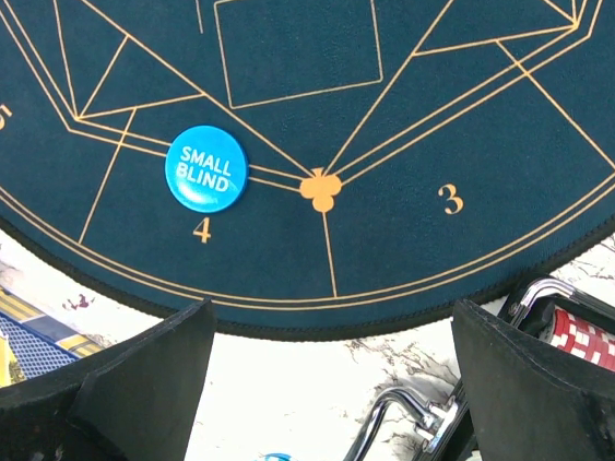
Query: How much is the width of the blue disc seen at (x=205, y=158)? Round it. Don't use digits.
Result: five centimetres
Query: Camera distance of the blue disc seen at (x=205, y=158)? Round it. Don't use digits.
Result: twenty-five centimetres
